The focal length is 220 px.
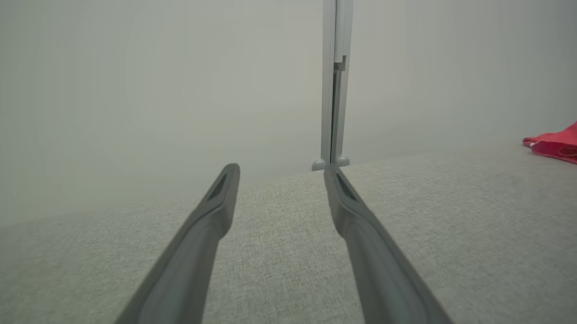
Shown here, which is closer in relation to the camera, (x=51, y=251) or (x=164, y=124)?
(x=51, y=251)

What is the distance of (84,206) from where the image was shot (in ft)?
1.691

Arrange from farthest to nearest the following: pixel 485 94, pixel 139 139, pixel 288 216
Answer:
pixel 485 94 > pixel 139 139 > pixel 288 216

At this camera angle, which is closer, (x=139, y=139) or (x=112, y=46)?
(x=112, y=46)

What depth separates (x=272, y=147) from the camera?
56.7 cm

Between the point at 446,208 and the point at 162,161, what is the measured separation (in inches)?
21.45

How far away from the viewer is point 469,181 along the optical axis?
0.240 meters

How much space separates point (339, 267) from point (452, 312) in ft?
0.216

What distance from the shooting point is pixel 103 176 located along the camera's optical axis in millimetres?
499

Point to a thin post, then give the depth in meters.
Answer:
(335, 90), 0.565 meters

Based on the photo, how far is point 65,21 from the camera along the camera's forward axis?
370mm

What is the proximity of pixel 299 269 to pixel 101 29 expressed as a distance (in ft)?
1.741

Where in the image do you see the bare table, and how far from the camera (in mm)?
(451, 216), 189 mm

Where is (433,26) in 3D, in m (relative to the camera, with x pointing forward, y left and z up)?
(0.533, -0.363, 0.328)

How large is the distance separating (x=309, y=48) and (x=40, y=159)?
63.6 centimetres

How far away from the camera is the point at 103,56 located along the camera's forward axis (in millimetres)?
407

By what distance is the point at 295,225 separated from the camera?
0.638 ft

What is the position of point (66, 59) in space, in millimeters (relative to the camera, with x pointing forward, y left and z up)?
(394, 418, 187)

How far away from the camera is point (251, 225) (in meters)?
0.199

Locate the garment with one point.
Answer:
[551,145]
